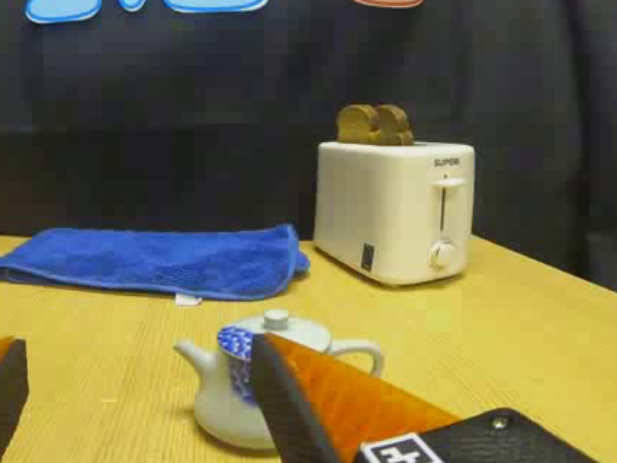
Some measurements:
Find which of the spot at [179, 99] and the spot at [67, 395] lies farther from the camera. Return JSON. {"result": "spot at [179, 99]"}
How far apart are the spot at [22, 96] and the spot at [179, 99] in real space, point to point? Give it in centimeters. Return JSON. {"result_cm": 23.4}
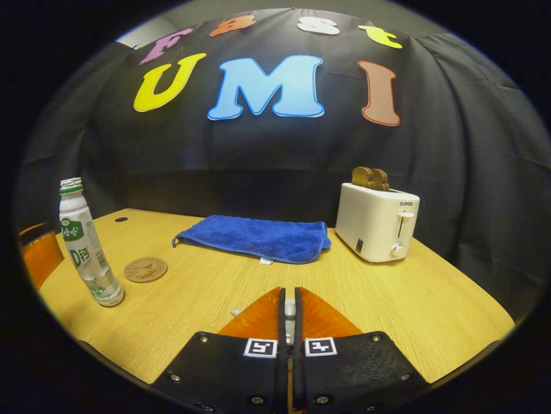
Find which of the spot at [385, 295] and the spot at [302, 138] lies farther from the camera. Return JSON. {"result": "spot at [302, 138]"}
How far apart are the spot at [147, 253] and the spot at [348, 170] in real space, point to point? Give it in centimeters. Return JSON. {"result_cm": 60.1}
